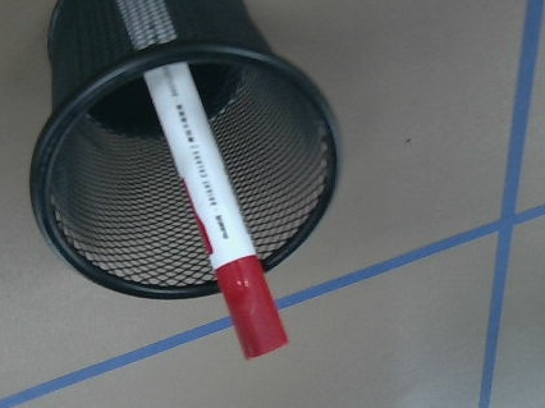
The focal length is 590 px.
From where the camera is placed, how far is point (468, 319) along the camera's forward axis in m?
0.45

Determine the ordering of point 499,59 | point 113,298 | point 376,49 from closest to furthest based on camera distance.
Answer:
point 376,49 < point 499,59 < point 113,298

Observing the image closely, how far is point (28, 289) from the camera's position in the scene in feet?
1.05

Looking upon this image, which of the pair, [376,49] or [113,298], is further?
[113,298]

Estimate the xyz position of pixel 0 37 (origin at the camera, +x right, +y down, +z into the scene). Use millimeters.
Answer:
(-108, -66, 238)

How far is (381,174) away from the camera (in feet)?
1.11

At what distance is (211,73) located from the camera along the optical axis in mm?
265

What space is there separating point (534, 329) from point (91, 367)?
349 mm

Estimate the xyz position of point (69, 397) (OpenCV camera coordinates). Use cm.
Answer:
(-13.0, 12.4, 38.2)

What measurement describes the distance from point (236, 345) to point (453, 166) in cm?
18.1

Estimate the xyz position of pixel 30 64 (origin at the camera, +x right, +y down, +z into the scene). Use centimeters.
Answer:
(-10.0, -5.8, 24.7)

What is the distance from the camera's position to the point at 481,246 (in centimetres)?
40.2

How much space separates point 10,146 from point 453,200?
25.1cm

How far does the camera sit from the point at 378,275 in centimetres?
39.1

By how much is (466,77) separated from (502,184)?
0.296 ft

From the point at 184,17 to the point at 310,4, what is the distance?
0.10 metres

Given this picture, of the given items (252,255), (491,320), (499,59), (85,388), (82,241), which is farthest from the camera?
(491,320)

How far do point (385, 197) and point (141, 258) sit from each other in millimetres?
181

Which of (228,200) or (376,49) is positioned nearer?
(228,200)

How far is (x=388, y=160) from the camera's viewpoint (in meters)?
0.33

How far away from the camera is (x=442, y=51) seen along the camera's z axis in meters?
0.30

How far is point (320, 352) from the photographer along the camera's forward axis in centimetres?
42.7

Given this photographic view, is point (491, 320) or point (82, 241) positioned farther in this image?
point (491, 320)
